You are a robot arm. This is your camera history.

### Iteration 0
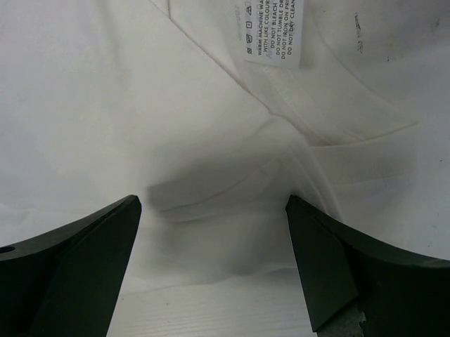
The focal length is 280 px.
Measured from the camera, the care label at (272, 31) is 122 mm away.
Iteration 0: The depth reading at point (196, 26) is 127 mm.

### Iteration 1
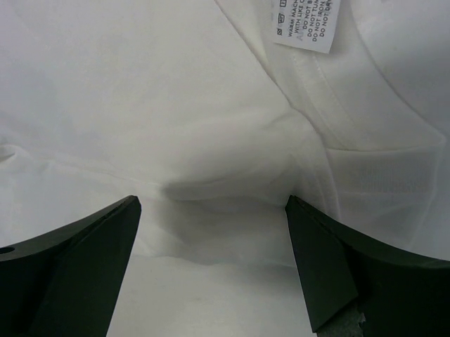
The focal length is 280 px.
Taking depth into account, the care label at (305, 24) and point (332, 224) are 84 mm apart.
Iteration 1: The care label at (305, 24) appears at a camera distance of 116 mm.
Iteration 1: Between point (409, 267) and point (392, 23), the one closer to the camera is point (409, 267).
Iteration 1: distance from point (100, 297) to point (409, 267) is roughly 102 mm
